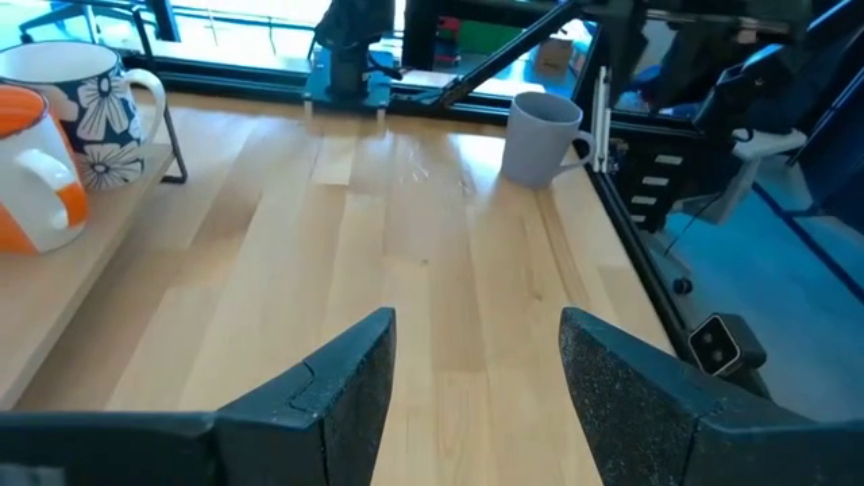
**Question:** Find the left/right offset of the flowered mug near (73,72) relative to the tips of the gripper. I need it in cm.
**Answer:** 30 cm to the left

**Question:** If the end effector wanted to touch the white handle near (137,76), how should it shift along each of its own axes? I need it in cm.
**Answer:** 26 cm to the left, then 7 cm up, then 29 cm forward

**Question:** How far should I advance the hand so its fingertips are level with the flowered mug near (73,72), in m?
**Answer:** about 0.27 m

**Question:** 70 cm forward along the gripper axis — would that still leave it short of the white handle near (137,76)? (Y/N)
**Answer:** N

